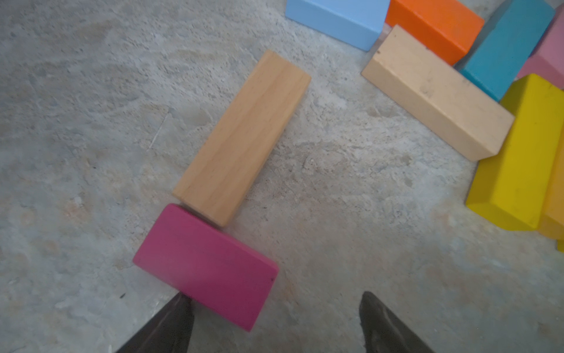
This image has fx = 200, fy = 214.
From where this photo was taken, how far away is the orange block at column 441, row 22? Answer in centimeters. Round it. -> roughly 13cm
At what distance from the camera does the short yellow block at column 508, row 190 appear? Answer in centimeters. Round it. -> roughly 11cm
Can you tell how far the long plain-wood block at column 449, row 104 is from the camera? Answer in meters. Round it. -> roughly 0.12m
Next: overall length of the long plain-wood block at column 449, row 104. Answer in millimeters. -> roughly 89mm
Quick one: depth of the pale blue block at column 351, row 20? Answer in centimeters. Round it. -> roughly 12cm
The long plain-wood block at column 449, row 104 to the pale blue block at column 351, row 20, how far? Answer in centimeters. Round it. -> roughly 8cm
